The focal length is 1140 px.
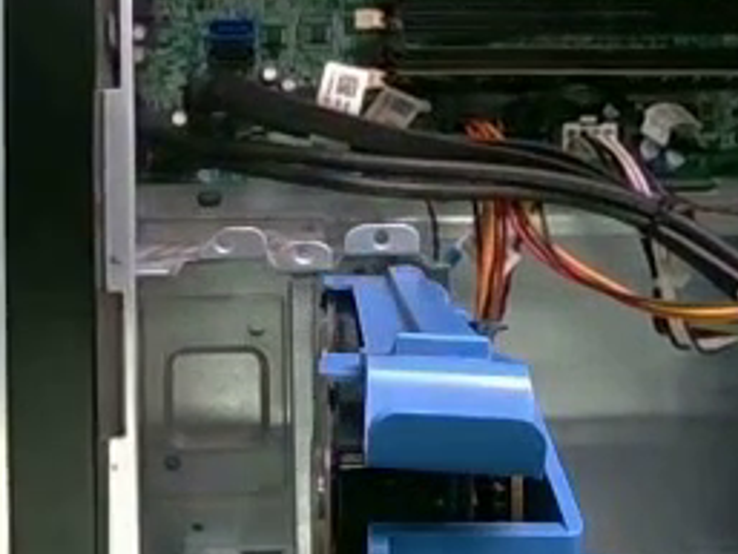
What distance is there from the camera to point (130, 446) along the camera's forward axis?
0.837 feet

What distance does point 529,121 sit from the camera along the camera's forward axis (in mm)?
387

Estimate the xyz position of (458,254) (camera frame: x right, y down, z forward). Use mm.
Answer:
(28, -8, 355)

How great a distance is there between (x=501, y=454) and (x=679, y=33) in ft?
1.054

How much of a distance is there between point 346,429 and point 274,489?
30.6cm

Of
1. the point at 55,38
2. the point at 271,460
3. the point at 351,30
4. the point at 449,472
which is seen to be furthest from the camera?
the point at 271,460

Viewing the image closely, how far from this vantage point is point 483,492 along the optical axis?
0.384ft

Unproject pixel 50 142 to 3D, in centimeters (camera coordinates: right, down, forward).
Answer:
(-6.8, -2.9, 23.8)

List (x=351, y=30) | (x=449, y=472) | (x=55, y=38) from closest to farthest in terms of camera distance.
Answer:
(x=449, y=472) → (x=55, y=38) → (x=351, y=30)

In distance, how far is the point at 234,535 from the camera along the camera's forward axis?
419 mm

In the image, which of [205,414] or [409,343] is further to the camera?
[205,414]

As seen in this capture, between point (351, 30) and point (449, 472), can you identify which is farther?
point (351, 30)

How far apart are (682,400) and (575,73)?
0.133m

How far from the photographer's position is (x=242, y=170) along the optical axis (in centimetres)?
33.9

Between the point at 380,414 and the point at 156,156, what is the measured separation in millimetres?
279

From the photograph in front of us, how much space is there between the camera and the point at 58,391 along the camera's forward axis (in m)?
0.242

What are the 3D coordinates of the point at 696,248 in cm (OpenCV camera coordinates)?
(9.9, -0.9, 34.5)

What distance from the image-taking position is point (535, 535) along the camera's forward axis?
11.2 cm

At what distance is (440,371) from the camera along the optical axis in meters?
0.118

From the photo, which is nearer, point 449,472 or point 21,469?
point 449,472

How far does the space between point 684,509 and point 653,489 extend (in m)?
0.014

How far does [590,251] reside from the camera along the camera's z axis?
0.426 m

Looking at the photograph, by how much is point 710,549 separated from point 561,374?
87mm
